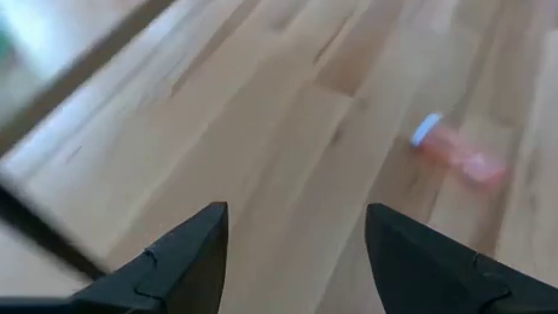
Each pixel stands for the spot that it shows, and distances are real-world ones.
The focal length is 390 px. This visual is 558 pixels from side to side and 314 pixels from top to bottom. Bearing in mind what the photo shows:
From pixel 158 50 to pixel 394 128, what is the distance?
22.0cm

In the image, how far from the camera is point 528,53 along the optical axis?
359mm

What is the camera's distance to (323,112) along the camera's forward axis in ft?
1.04

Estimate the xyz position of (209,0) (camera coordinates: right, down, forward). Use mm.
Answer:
(-72, -161, 397)

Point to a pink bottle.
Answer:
[459, 156]

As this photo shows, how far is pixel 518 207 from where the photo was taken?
0.892ft

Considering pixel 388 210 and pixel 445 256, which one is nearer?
pixel 445 256

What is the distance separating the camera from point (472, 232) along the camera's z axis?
260 mm

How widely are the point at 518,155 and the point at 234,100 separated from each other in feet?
0.73

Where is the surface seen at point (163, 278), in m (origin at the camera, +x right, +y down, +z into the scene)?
(-0.019, 0.020, 0.063)

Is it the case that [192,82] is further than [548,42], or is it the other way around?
[548,42]

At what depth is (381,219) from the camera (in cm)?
9.6

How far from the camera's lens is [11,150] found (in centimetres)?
13.3

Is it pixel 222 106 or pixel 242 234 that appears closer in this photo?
pixel 242 234

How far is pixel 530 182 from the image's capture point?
0.928 feet

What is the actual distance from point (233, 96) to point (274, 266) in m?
0.15

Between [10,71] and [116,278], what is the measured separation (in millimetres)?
117

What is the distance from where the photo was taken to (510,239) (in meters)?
0.26
